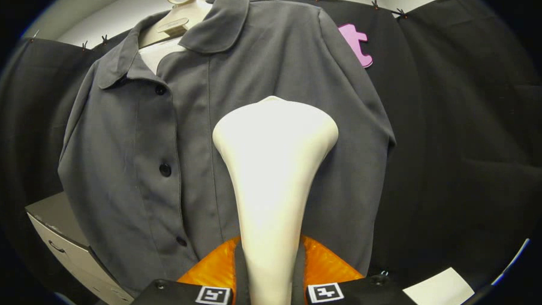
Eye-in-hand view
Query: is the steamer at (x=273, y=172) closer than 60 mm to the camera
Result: no
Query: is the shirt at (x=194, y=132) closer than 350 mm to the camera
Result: yes
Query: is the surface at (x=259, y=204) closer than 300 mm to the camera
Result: yes
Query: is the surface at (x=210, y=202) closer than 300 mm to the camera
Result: yes
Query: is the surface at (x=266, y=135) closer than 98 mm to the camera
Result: no
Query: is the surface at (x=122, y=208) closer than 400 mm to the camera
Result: yes
